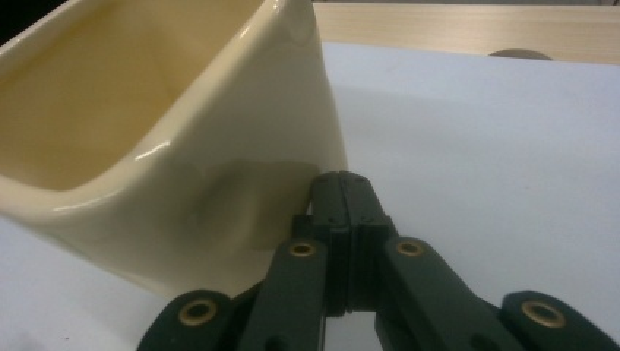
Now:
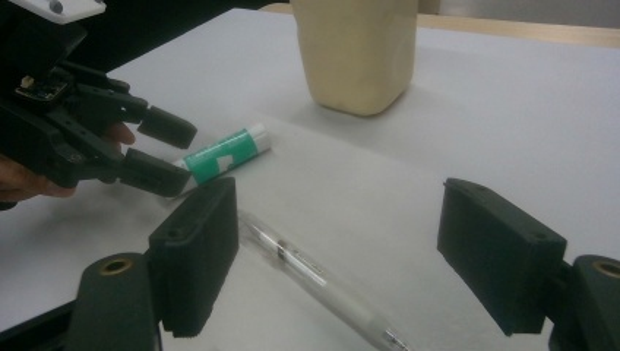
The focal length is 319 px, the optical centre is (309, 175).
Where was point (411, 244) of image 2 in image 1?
out of view
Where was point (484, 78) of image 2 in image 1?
[386, 150]
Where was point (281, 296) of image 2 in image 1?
out of view
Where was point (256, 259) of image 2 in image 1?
out of view
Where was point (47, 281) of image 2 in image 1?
out of view
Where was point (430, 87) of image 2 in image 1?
hidden
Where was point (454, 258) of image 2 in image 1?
on the gripper
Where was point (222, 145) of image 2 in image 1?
out of view
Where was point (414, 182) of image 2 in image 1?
out of view
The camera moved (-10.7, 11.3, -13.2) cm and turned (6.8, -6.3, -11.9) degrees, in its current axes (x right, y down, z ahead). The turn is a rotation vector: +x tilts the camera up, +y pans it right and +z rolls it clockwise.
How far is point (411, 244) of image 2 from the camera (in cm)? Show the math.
Same point in image 1: out of view, so can't triangulate
Depth ≈ 19.3 cm
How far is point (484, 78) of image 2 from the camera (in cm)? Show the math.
Same point in image 1: (386, 150)
Lens distortion: small
Without the rotation = (386, 150) rotated by (-6.8, 6.3, 11.9) degrees = (424, 208)
Shift in y = 208 − 78 = 130 px
Pixels from centre = 208 − 175 = 33 px
Depth = (focal length × move down − pixels from centre × move ahead) ÷ shift = (319 × 11.3 − 33 × (-13.2)) ÷ 130 = (3604.7 − (-435.6)) ÷ 130 = 4040.3 ÷ 130 = 31.1 cm
